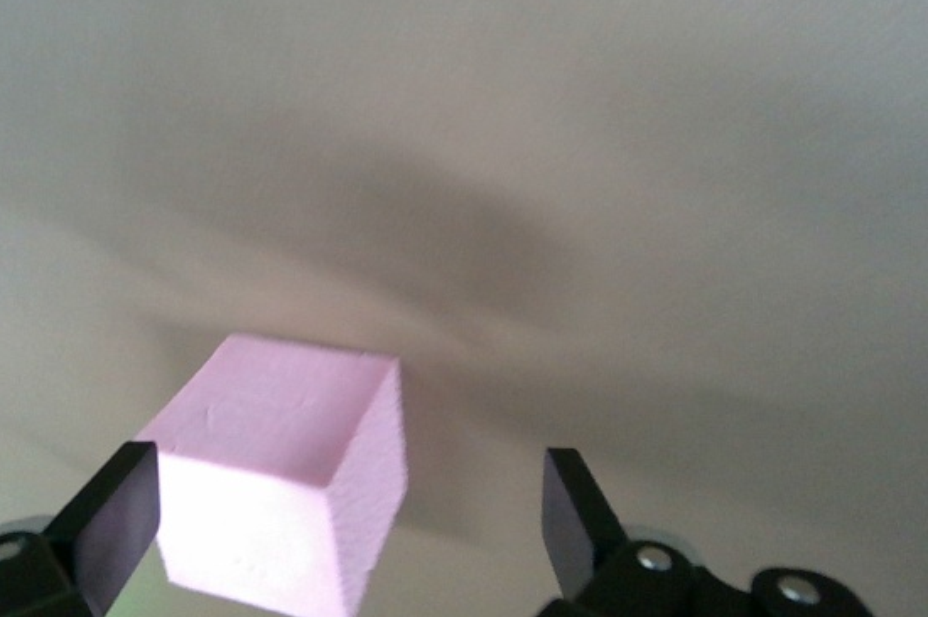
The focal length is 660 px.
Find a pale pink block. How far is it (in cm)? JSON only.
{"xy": [280, 440], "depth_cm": 18.9}
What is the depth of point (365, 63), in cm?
17.9
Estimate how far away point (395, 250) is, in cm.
20.1
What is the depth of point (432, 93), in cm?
17.7
